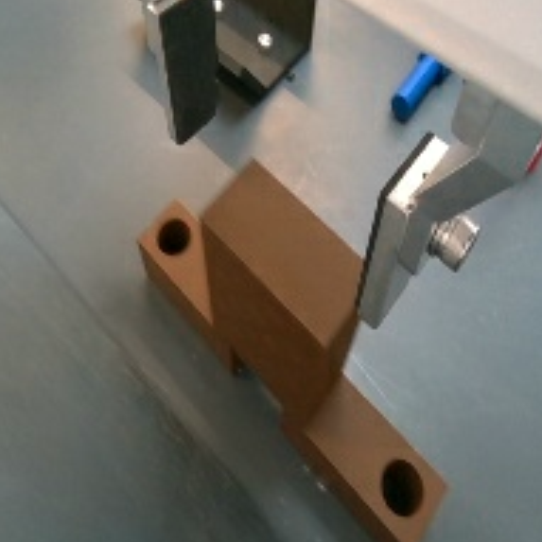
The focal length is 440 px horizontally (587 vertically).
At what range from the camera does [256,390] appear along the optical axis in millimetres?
242

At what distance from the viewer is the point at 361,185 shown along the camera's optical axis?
11.93 inches

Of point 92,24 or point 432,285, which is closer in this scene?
point 432,285

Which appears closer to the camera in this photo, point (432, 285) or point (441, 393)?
point (441, 393)

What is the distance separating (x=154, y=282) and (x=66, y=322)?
5.4 cm

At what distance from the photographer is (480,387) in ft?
0.82

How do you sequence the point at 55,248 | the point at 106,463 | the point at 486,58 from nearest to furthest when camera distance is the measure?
the point at 486,58 < the point at 106,463 < the point at 55,248

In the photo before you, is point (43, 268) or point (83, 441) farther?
point (43, 268)

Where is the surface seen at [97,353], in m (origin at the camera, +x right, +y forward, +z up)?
(-0.089, 0.224, -0.032)

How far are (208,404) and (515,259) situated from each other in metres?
0.20

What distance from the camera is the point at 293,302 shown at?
0.15m

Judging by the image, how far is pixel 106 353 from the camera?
227 millimetres

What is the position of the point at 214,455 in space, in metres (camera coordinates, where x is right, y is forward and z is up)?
(-0.030, 0.227, -0.072)

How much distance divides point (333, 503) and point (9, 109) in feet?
0.99

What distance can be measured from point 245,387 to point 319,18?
0.25 meters

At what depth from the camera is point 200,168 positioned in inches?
11.93

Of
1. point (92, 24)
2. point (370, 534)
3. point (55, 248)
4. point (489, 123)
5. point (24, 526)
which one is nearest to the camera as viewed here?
point (489, 123)

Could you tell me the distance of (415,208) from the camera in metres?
0.11

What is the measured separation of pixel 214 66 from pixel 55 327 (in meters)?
0.13

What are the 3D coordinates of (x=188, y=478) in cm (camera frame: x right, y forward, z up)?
(-3.8, 19.8, -7.1)

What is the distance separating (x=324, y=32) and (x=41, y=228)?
0.24 m

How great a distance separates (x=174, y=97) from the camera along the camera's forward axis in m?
0.15

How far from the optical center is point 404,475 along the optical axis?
0.21 m
